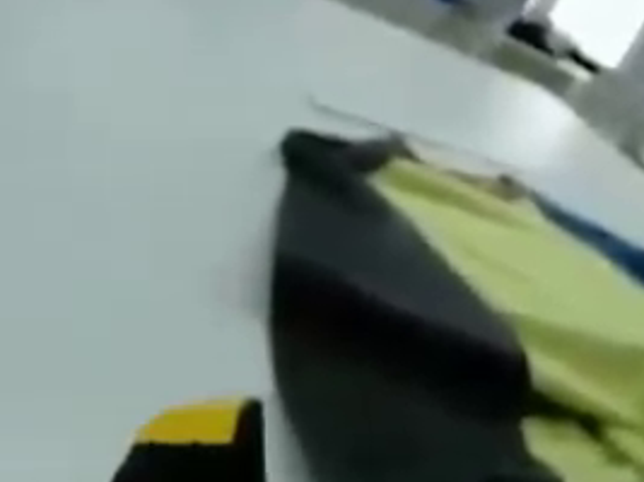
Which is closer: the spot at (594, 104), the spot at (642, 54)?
the spot at (594, 104)
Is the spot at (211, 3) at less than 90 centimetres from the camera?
yes
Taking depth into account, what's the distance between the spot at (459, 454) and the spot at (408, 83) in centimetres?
around 55.0 centimetres
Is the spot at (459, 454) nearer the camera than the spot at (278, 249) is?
yes
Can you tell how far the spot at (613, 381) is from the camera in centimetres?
around 21.6 centimetres
